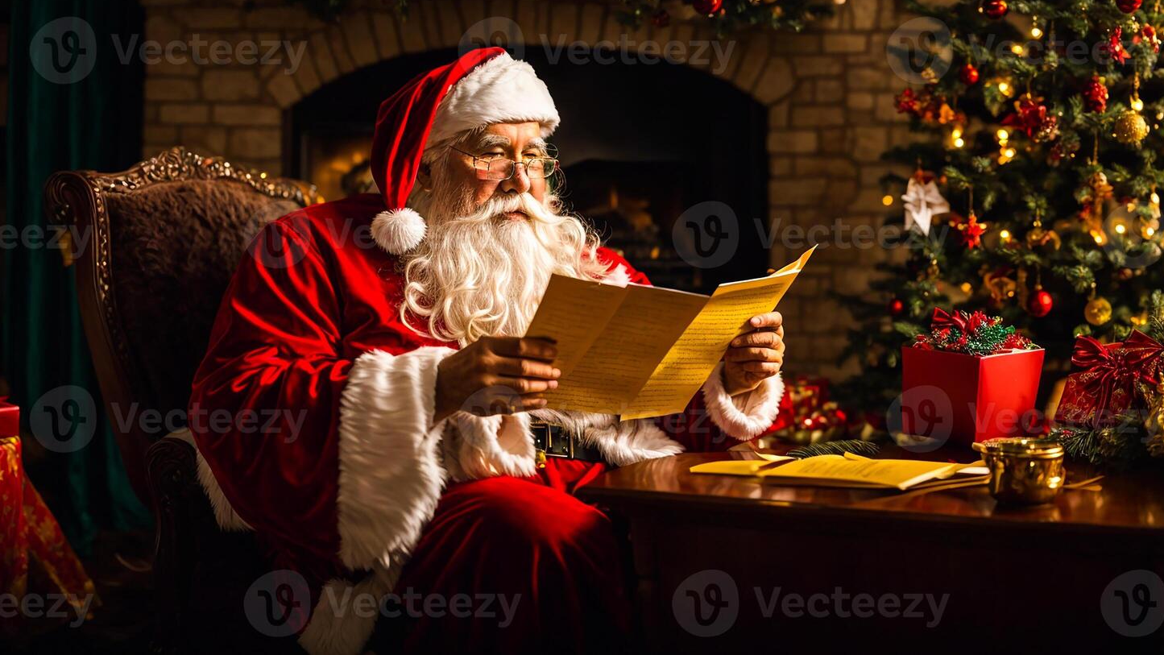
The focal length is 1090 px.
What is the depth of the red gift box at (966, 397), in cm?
202.5
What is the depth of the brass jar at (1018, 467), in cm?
150.8
